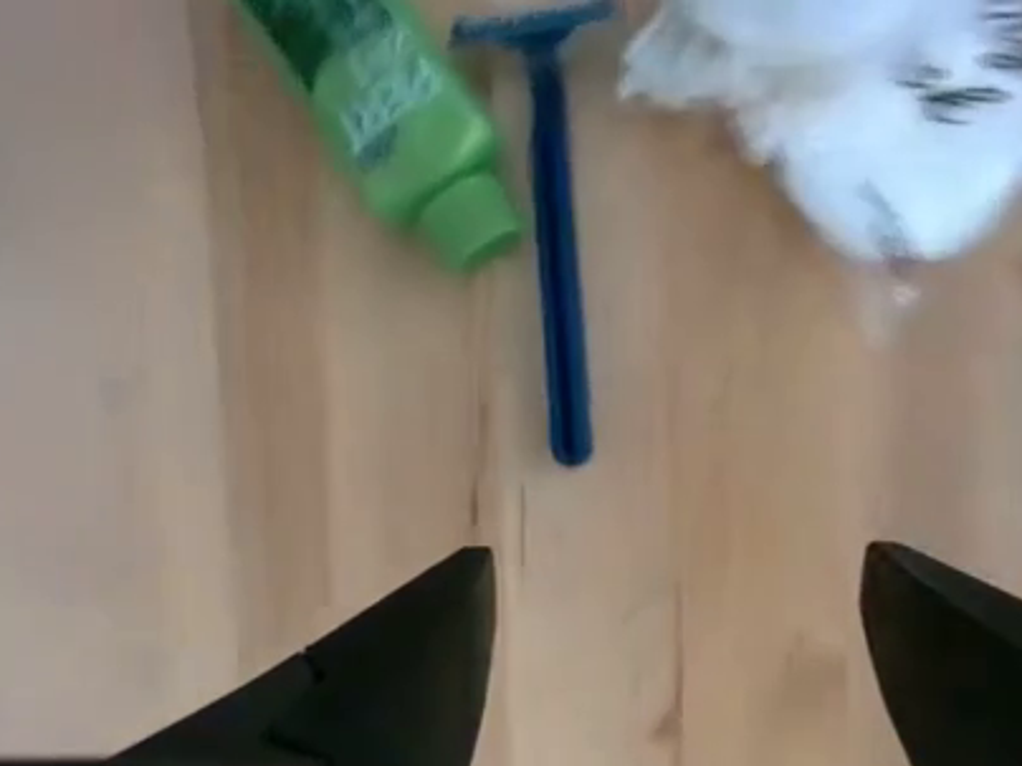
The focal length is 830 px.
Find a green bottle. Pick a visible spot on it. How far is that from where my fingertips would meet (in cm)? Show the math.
Where the fingertips would meet: at (698, 592), depth ≈ 10.9 cm
Green bottle: at (406, 125), depth ≈ 18.7 cm
Ahead = object depth − fingertip depth = 18.7 − 10.9 = 7.8 cm
Right of the fingertips ≈ -5.9 cm
Down from the fingertips ≈ -9.3 cm
Straight-line distance = √(ahead² + right² + down²) = √(7.8² + (-5.9)² + (-9.3)²) = 13.5 cm
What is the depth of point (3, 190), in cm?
20.8
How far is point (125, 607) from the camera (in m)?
0.213
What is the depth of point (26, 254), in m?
0.209
